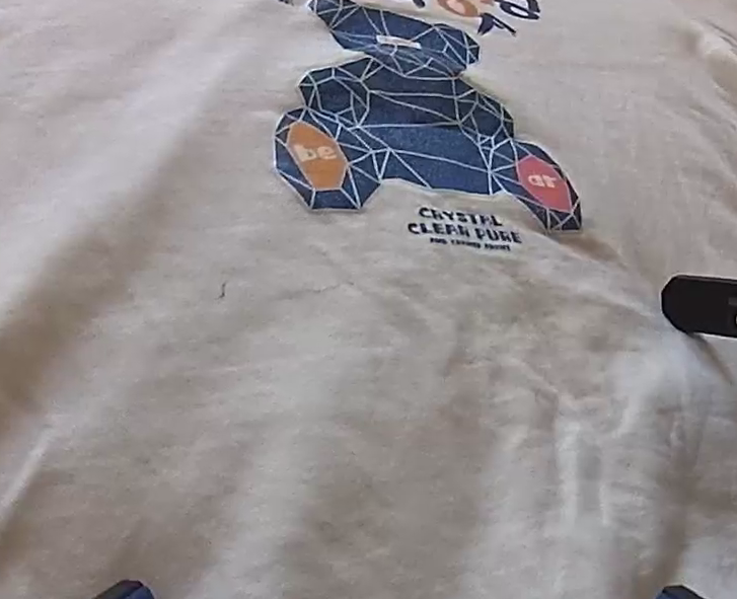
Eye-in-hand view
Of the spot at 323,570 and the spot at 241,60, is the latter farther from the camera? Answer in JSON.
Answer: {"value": true}
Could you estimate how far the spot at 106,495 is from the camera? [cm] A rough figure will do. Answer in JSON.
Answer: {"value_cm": 15}
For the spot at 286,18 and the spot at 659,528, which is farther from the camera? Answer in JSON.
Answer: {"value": "spot at 286,18"}
